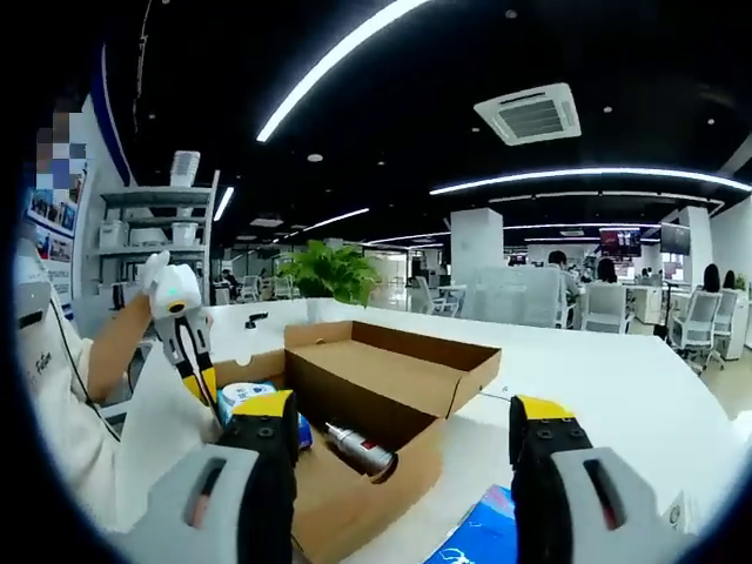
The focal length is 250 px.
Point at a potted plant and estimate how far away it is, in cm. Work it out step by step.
Pixel: (322, 270)
Edge pixels: (324, 296), (334, 249)
Span in pixels = sqrt((334 - 324)^2 + (296 - 249)^2) = 48 px
True span: about 16.9 cm
Depth = focal length * true span / span in pixels = 250 * 16.9 / 48 = 88.0 cm
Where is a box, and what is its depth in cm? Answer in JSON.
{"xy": [384, 382], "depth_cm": 27.0}
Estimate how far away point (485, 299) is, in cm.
110.8
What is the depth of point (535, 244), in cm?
493.6
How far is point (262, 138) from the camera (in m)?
2.213
